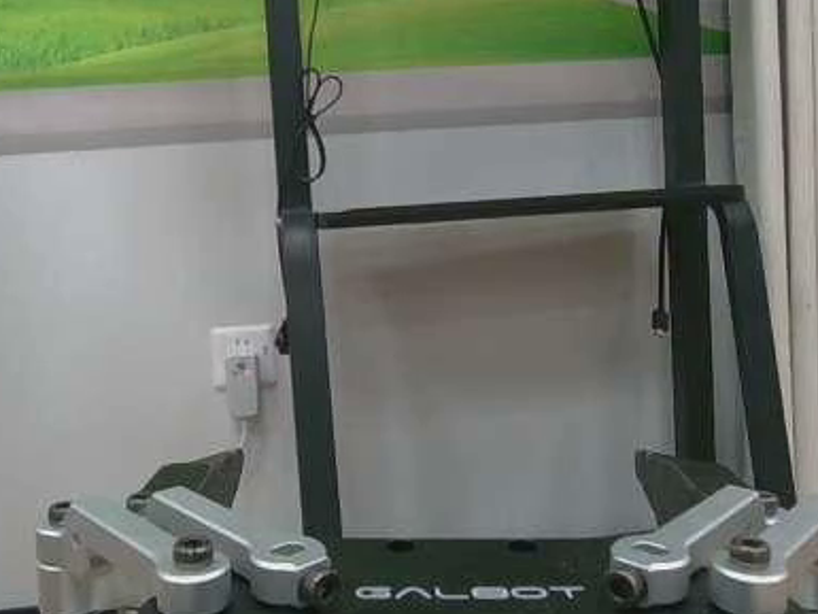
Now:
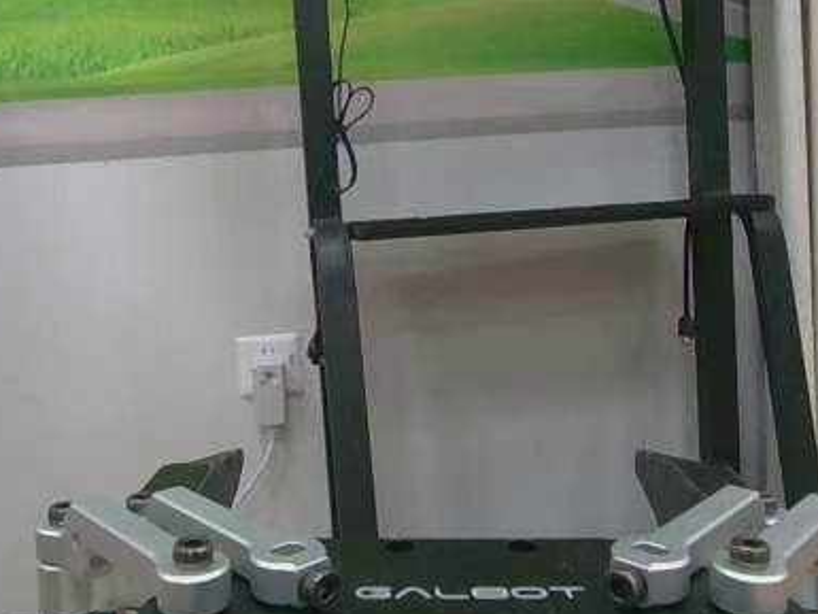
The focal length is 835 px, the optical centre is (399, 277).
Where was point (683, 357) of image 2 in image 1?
[658, 352]
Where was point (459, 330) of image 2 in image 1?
[434, 323]
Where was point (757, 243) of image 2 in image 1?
[730, 234]
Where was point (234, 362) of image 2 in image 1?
[208, 353]
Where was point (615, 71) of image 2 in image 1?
[591, 63]
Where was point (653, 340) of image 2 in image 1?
[627, 334]
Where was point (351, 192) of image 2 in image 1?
[320, 181]
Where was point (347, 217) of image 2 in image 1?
[317, 207]
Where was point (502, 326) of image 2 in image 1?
[477, 319]
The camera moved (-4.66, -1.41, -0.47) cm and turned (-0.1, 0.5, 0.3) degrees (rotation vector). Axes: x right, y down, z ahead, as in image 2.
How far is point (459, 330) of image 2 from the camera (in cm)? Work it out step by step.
Match in image 1: (434, 323)
Lens distortion: small
Without the rotation = (434, 323) rotated by (0.1, -0.5, -0.3) degrees = (427, 321)
Parallax in x = 427 - 459 = -32 px
Pixels from centre = 427 - 399 = 28 px
Depth = (focal length * move right - pixels from centre * move ahead) / parallax = (835 * (-4.66) - 28 * (-0.47)) / (-32) = (-3891.1 - (-13.16)) / (-32) = -3877.94 / (-32) = 121.2 cm
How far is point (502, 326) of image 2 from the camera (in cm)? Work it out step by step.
Match in image 1: (477, 319)
Lens distortion: small
Without the rotation = (477, 319) rotated by (0.1, -0.5, -0.3) degrees = (470, 317)
Parallax in x = 470 - 502 = -32 px
Pixels from centre = 470 - 399 = 71 px
Depth = (focal length * move right - pixels from centre * move ahead) / parallax = (835 * (-4.66) - 71 * (-0.47)) / (-32) = (-3891.1 - (-33.37)) / (-32) = -3857.73 / (-32) = 120.6 cm
